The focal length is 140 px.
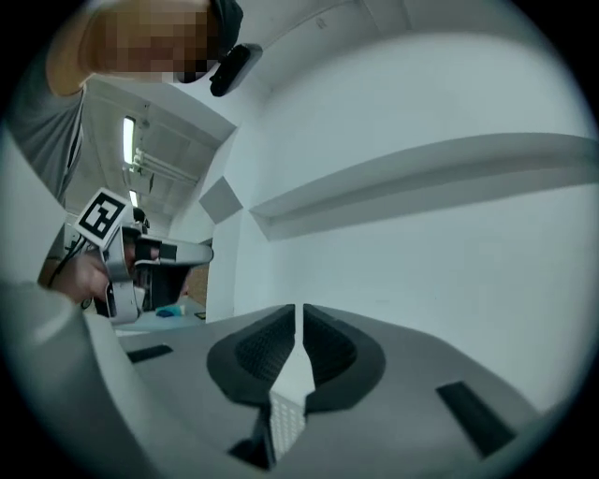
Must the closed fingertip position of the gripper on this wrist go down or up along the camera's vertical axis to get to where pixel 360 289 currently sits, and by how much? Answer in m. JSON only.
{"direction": "down", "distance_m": 0.127}

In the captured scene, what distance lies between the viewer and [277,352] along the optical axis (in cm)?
8.1

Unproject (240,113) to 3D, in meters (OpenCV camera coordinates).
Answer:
(-0.464, -0.969, 0.827)

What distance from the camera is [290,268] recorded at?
681 millimetres

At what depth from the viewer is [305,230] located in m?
0.68

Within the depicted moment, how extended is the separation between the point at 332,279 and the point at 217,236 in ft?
2.49

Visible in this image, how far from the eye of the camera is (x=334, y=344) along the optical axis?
0.07 m

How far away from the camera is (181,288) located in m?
0.17

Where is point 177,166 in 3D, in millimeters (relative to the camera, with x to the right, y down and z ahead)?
(-2410, -1444, 2071)

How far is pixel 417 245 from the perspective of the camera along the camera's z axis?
0.39 metres

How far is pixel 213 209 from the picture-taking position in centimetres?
82.3

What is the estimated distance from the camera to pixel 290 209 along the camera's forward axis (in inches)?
28.72

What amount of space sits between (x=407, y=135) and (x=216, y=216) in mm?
1055

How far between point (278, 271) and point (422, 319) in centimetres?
64.1

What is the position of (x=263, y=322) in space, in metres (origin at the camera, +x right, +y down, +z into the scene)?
(-0.023, 0.051, 0.079)

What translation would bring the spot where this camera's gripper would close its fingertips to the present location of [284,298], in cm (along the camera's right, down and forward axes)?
(-7.3, 23.8, 55.6)

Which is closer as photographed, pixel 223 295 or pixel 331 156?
pixel 331 156

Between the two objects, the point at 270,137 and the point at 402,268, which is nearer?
the point at 402,268

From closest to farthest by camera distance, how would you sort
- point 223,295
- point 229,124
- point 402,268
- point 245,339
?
1. point 245,339
2. point 402,268
3. point 223,295
4. point 229,124

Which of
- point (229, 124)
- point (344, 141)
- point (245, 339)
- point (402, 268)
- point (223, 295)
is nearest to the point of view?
point (245, 339)

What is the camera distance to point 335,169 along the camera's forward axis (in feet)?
1.48

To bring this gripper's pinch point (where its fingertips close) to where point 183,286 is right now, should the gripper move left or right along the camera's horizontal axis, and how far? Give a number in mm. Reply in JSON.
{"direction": "left", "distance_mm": 176}

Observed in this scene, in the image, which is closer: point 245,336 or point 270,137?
point 245,336

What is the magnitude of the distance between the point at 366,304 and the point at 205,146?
2.85 m

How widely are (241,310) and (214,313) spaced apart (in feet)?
0.80

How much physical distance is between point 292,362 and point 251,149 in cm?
121.5

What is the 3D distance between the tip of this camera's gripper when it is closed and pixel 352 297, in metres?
0.46
